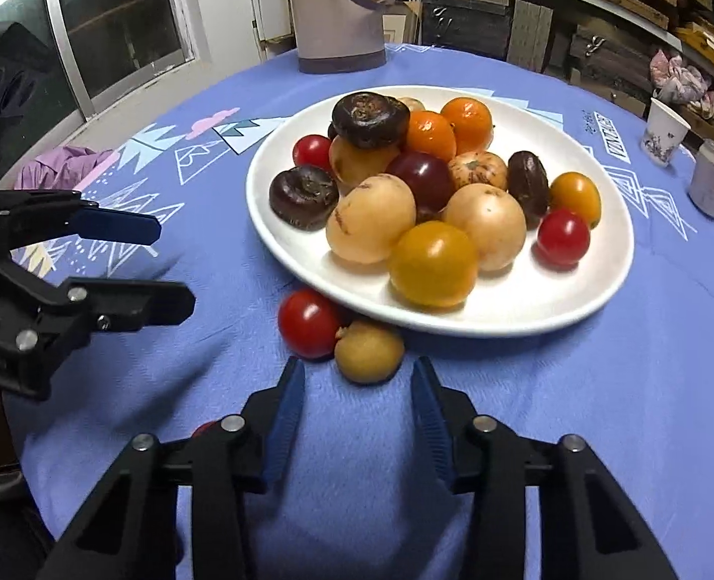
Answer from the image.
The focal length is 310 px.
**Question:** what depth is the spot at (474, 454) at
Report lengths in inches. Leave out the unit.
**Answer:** 2.7

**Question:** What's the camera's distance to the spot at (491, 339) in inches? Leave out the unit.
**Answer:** 5.5

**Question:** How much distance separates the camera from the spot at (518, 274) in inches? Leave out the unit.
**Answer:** 6.0

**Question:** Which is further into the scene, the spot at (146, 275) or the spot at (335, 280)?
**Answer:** spot at (146, 275)

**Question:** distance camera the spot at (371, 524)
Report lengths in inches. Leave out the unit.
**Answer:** 3.8

